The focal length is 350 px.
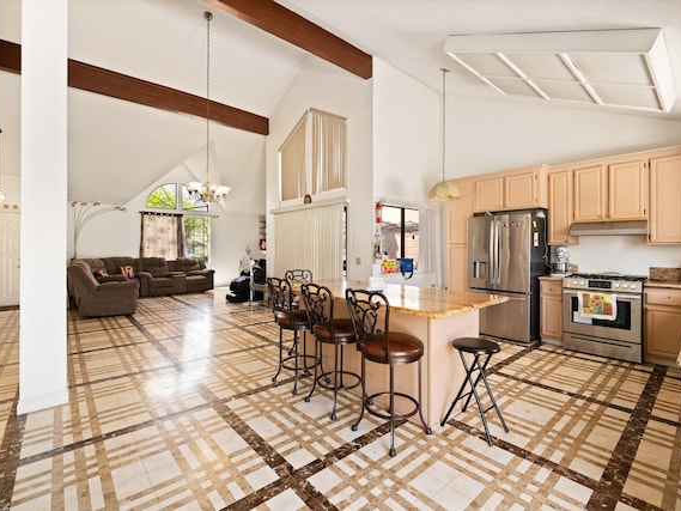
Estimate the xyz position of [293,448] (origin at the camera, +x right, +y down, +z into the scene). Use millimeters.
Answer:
(-305, 1272, 2296)

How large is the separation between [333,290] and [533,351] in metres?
2.86

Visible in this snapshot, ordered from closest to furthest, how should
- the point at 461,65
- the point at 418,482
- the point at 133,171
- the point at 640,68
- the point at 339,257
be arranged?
the point at 418,482
the point at 640,68
the point at 461,65
the point at 339,257
the point at 133,171

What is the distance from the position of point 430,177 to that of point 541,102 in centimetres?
195

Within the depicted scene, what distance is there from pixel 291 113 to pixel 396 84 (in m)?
2.63

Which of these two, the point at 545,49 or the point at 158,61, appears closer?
the point at 545,49

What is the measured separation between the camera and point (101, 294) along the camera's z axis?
6.43 meters

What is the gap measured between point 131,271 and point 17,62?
497 centimetres

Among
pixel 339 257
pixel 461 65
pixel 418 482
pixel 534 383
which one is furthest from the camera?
pixel 339 257

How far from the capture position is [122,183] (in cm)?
855

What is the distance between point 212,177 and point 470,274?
23.8ft

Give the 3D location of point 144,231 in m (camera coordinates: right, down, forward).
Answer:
(-5.54, -0.68, 9.97)

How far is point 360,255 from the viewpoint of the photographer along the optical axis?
18.0ft

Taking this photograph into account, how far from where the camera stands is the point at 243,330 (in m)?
5.48

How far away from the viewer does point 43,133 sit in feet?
9.49

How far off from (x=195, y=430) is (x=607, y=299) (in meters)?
4.49

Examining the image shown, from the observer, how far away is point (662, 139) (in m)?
4.07

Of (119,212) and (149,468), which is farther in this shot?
(119,212)

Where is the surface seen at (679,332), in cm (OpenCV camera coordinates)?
(362, 82, 359)

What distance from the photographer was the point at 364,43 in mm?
4656

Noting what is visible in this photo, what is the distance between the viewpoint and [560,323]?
448cm

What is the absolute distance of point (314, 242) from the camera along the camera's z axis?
6.46m
